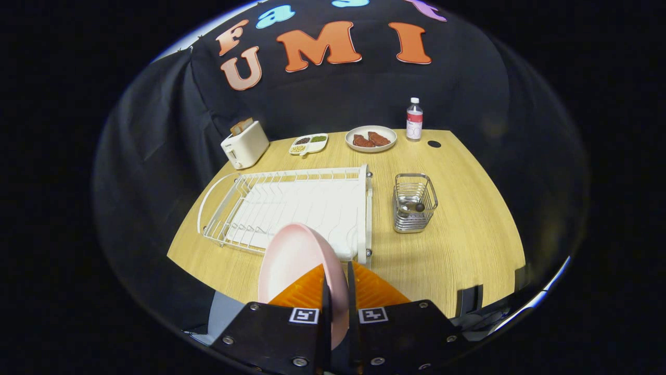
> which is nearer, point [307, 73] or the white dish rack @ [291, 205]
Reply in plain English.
Between point [307, 73] and the white dish rack @ [291, 205], the one that comes first in depth is the white dish rack @ [291, 205].
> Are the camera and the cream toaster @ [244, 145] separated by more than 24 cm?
yes
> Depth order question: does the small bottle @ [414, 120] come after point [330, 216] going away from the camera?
yes
